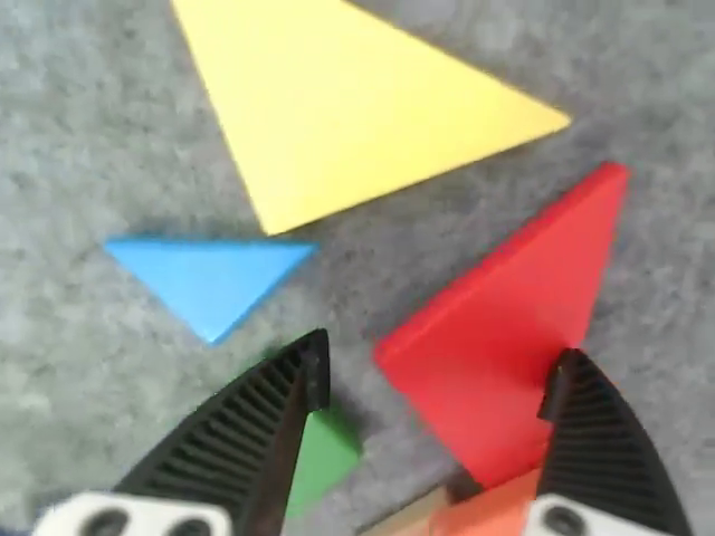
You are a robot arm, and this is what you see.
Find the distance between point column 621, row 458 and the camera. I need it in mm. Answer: Close to 86 millimeters.
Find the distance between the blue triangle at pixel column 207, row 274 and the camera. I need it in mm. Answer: Close to 113 millimeters.
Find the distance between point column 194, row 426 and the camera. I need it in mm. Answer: Close to 90 millimeters.
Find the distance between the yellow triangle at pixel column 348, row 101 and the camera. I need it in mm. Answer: Close to 106 millimeters.
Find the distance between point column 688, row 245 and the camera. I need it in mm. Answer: Close to 118 millimeters.
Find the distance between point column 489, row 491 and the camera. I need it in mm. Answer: Close to 128 millimeters.
